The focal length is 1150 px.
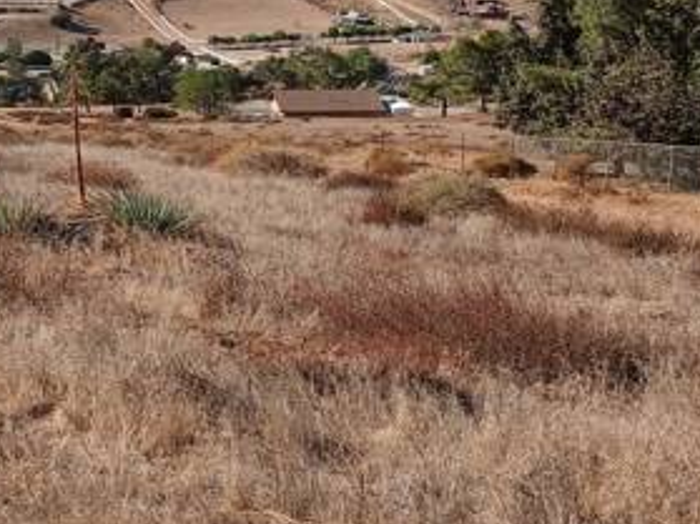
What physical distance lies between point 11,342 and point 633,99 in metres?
31.6

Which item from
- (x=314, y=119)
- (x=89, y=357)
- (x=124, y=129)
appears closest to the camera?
(x=89, y=357)

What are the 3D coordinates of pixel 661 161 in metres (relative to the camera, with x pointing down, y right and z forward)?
(-2.87, 8.65, 33.19)

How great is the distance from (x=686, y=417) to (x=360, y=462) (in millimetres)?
2099

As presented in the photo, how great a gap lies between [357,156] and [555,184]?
9.59 m

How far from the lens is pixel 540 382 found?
829 cm

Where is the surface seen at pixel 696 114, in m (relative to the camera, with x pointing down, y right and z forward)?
(-4.62, 10.60, 36.47)

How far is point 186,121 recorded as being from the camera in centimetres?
6353

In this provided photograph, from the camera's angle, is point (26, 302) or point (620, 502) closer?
point (620, 502)

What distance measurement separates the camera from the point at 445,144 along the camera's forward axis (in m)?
50.8

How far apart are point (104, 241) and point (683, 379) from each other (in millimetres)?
7088

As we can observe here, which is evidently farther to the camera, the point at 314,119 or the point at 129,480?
the point at 314,119

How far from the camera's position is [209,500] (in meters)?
5.55

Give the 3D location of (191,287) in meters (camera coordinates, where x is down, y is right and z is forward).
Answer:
(0.23, -1.49, 10.73)

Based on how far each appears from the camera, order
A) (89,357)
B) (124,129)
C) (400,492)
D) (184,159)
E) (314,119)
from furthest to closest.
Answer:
(314,119), (124,129), (184,159), (89,357), (400,492)

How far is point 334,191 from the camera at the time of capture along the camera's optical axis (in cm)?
2404

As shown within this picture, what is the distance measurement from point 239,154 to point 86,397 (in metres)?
27.3

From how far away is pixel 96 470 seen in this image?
5.84 m

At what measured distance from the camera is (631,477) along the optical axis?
5.93m

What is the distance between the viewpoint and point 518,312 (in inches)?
380

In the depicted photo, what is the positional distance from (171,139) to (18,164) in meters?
19.6

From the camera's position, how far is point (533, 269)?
1433 cm

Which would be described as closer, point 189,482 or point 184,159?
point 189,482
